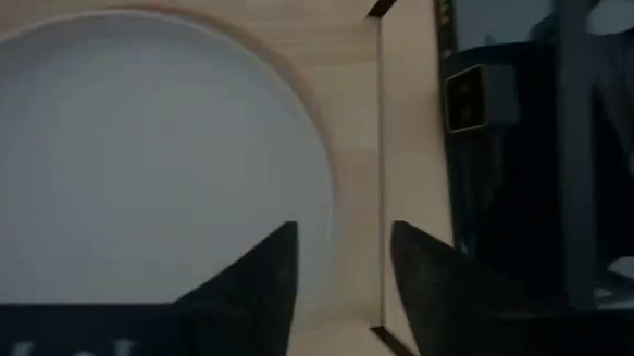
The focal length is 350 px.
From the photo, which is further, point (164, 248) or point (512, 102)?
point (512, 102)

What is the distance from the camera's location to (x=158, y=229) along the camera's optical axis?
0.188m

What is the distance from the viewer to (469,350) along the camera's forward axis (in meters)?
0.063

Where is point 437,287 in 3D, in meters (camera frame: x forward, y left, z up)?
(0.074, -0.026, -0.023)

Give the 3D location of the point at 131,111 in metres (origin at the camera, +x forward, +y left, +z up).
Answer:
(0.191, 0.101, 0.036)

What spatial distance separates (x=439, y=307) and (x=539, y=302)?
0.019 m

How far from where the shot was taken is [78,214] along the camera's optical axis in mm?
181

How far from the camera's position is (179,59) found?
199mm

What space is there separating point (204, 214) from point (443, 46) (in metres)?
0.213

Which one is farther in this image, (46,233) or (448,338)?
(46,233)

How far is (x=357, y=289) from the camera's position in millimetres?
212

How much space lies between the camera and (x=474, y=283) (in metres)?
0.066

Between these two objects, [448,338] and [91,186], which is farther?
[91,186]

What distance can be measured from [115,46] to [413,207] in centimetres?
21.4

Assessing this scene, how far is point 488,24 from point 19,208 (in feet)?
1.078

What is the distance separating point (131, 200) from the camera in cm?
18.7

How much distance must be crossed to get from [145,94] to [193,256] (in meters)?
0.093

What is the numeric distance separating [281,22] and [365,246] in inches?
5.87

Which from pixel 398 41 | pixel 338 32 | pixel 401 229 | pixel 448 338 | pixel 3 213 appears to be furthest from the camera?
pixel 398 41

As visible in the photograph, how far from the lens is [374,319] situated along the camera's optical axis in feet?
0.704

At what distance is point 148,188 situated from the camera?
18.9 centimetres

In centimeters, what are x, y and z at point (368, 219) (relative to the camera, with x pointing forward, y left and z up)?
(21.7, -3.1, -2.6)

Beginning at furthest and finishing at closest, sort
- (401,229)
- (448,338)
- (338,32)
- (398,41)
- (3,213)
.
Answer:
(398,41) → (338,32) → (3,213) → (401,229) → (448,338)
